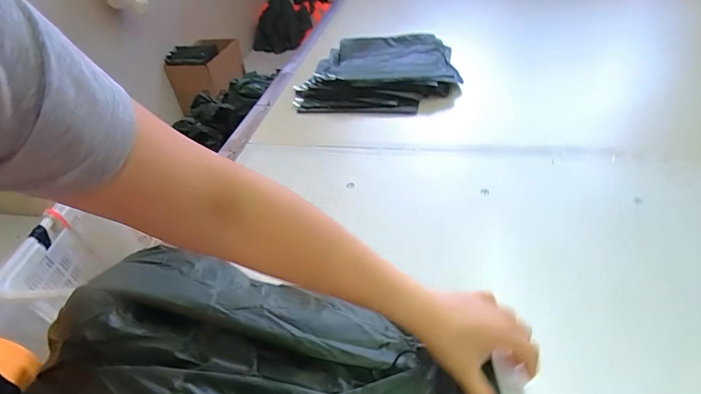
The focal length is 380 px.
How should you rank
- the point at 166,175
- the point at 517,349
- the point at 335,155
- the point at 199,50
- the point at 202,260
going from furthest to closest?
the point at 199,50, the point at 335,155, the point at 202,260, the point at 517,349, the point at 166,175

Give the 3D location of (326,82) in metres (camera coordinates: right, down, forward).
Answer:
(-0.057, -0.268, 0.892)

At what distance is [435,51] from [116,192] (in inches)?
36.04

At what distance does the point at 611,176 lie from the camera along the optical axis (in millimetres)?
606

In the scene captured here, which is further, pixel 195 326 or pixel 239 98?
pixel 239 98

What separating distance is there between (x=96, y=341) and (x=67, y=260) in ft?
3.853

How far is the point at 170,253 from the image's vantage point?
0.503 metres

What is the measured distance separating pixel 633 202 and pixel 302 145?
1.899ft

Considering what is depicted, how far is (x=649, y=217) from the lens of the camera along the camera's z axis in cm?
55.8

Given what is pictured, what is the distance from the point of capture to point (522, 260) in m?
0.625

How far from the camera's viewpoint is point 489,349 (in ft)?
1.150

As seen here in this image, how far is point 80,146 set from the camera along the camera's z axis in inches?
8.59

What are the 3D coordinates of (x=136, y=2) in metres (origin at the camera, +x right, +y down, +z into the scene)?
(-1.023, -0.929, 1.832)

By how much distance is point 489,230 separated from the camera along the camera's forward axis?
63.2 cm

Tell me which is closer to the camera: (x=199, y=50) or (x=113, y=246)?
(x=113, y=246)

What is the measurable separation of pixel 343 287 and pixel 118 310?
10.17 inches

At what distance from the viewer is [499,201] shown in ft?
2.031

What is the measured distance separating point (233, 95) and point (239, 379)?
135.8 cm

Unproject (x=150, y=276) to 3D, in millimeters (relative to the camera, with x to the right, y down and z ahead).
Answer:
(-241, 96, 462)

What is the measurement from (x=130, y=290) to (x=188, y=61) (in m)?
2.205

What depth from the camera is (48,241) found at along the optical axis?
126.0cm

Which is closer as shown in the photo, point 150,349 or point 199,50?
point 150,349

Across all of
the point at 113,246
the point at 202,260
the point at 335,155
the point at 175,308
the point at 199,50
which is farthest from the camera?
the point at 199,50
